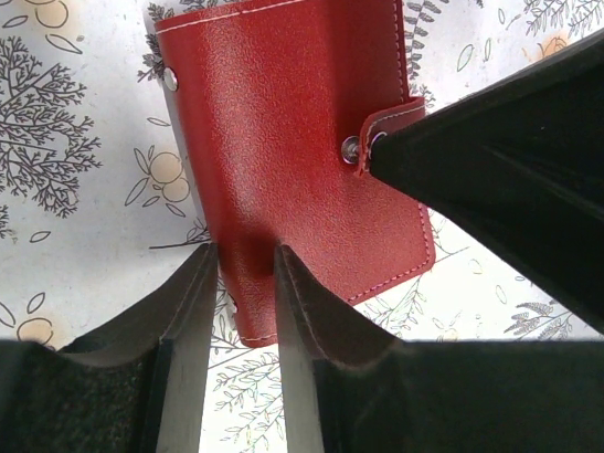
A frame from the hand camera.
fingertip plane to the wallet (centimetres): 3.5
